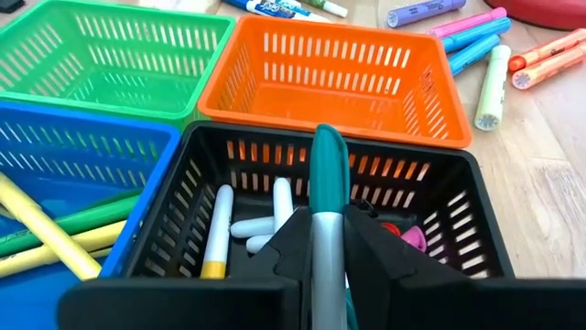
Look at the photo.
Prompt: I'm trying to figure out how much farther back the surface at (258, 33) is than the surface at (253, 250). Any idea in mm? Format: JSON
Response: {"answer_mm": 63}

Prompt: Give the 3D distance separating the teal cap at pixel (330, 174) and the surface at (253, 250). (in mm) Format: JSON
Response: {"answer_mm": 81}

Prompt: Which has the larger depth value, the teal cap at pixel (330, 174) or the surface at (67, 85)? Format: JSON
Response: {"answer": "surface at (67, 85)"}

